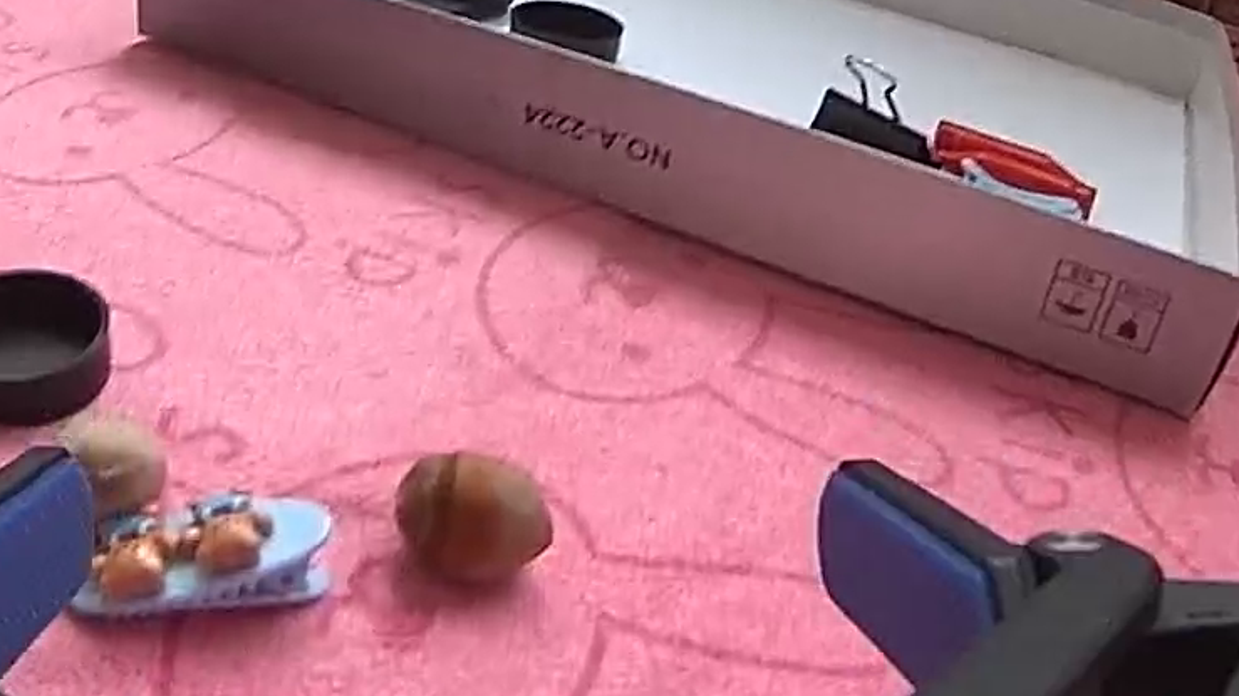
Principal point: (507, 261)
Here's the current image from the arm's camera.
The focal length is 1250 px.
how far is the nut from the camera along each axis (x right, y forward, z up)? give three numbers in cm.
Answer: 0.1, 18.0, -5.2
Estimate where the small flat figure charm is relative to the camera in 3D, returning x, y, z in cm with axes x right, y forward, z up.
Answer: -3.5, 16.7, -5.4
